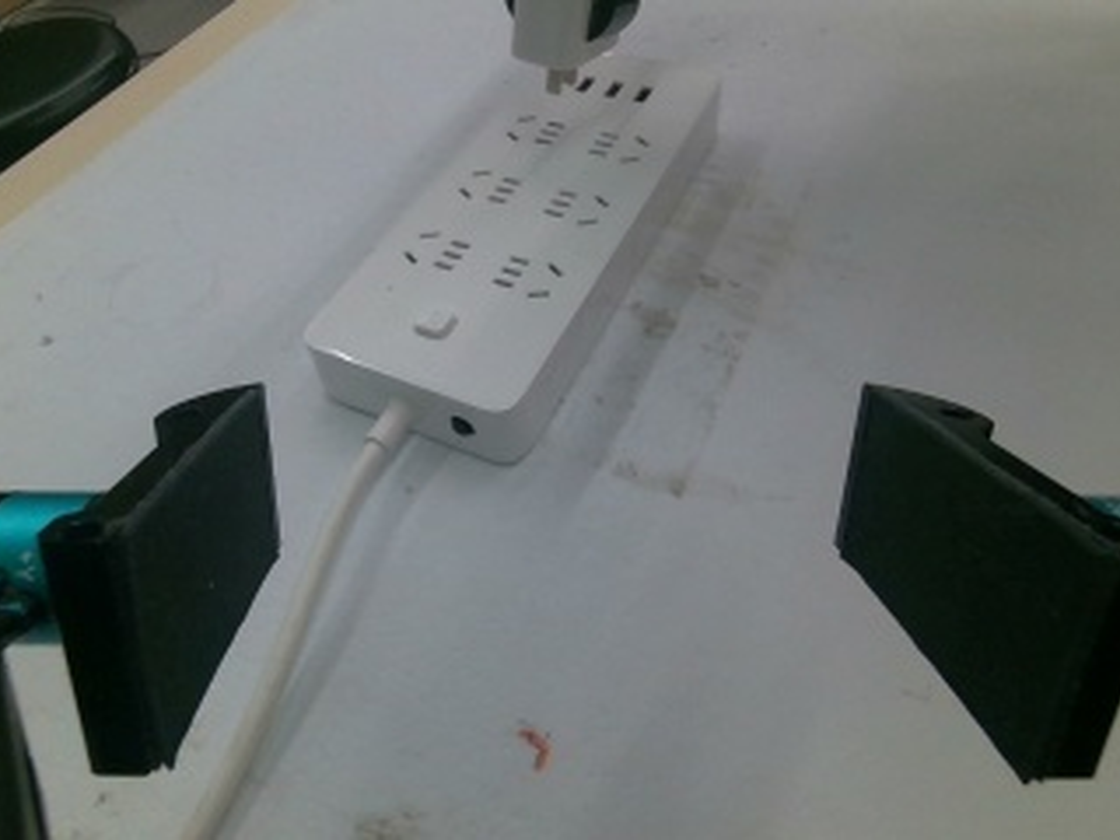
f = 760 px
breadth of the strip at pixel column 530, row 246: 91 millimeters
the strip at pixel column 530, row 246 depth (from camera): 285 millimeters
